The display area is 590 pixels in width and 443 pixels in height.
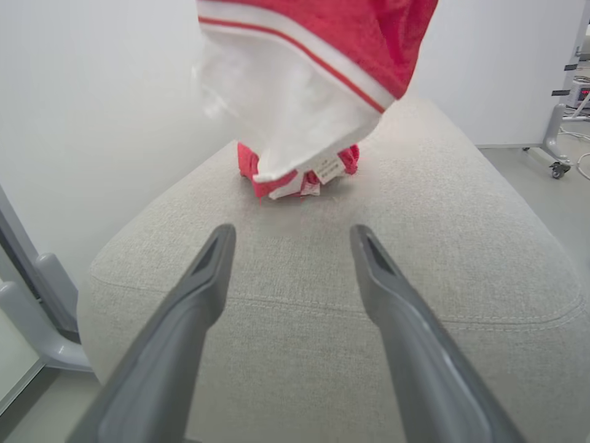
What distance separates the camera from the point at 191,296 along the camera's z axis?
7.8 centimetres

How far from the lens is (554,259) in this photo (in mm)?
260

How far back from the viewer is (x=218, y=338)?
0.279 meters

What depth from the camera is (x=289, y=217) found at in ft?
1.104

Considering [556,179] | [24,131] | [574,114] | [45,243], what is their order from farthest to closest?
[574,114] → [556,179] → [45,243] → [24,131]

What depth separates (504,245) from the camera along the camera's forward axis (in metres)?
0.270

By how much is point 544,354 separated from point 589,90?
2.384m

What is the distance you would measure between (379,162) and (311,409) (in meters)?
0.318

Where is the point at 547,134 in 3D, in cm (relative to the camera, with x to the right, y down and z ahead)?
(106.3, -36.5, 119.3)

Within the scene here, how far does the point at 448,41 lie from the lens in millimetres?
1062

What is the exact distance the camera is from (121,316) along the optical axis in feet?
1.016

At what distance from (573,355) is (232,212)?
34.2cm

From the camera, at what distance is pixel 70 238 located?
607 mm

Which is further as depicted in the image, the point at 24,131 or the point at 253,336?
the point at 24,131

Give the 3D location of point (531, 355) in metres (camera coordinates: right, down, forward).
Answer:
(0.178, 0.101, 0.218)

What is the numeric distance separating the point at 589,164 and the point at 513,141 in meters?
0.335

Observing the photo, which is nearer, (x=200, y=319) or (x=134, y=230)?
(x=200, y=319)

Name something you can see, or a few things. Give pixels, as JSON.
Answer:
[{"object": "soft red-and-white cloth garment", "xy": [307, 80]}]
